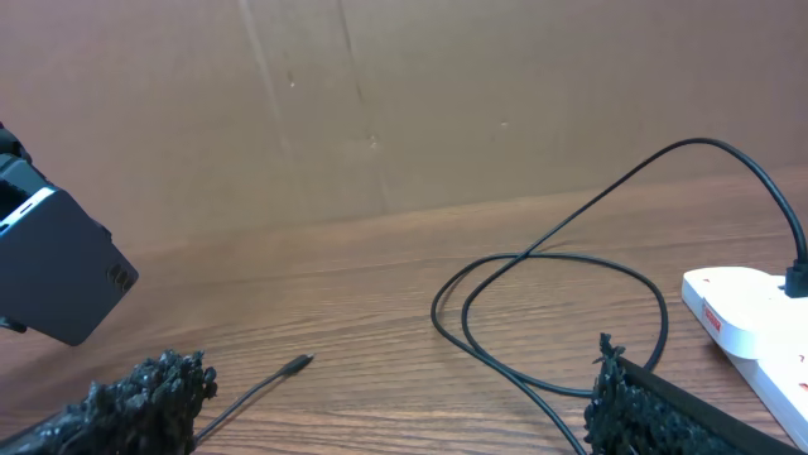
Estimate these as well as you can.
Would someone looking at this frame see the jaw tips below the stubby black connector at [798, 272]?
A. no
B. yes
B

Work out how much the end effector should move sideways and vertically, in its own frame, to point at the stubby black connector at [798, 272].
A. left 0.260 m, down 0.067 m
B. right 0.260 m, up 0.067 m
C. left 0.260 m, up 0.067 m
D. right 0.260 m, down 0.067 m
D

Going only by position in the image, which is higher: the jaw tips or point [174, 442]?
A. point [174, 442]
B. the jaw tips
B

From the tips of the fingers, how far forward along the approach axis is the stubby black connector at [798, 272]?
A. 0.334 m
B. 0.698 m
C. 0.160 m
C

